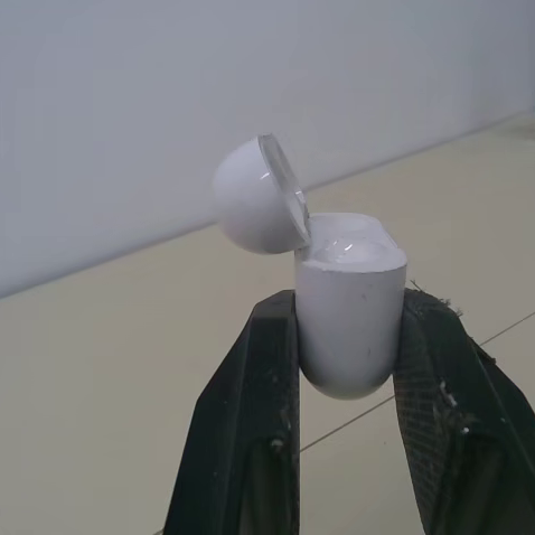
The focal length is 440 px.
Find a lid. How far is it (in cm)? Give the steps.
Location: (261, 209)
Edges: (244, 145), (272, 253)
Size in the image = √((272 - 244)² + (253 - 145)²) = 112 px
Actual size ≈ 2.0 cm
Distance from the camera = focal length · actual size / size in the image = 440 · 2.0 / 112 = 7.9 cm
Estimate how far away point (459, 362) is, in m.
0.068
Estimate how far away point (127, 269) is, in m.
0.548
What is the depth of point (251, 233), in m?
0.077
